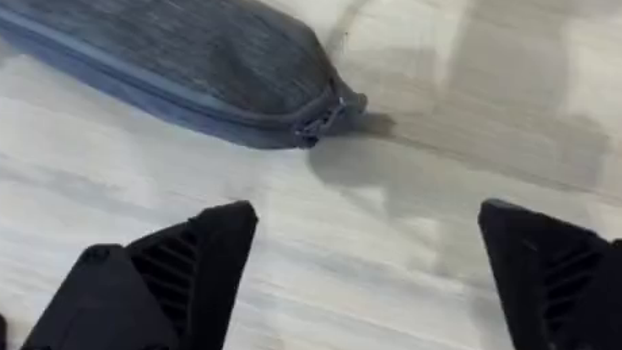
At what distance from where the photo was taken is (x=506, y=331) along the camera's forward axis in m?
0.36

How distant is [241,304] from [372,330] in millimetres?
106

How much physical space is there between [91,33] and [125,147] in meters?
0.14

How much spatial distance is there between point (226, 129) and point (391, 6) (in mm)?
128

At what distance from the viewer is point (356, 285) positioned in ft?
1.23

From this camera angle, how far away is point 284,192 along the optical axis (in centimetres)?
36.1

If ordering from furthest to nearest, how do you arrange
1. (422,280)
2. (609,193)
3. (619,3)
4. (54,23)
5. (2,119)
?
1. (2,119)
2. (422,280)
3. (609,193)
4. (619,3)
5. (54,23)

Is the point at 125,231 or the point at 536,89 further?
the point at 125,231

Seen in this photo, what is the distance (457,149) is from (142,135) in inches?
8.77

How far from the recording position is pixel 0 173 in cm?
40.6

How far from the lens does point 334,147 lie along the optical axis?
342 mm

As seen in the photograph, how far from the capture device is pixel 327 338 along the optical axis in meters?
0.39

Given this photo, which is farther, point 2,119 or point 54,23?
point 2,119

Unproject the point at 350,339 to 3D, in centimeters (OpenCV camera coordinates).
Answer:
(3.2, 13.1, 39.0)

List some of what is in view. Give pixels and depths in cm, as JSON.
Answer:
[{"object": "bag", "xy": [157, 39], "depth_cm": 26.1}]

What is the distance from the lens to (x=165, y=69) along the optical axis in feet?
0.84

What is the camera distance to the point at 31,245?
423 millimetres

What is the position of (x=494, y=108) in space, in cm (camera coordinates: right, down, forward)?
(11.8, -4.3, 30.9)
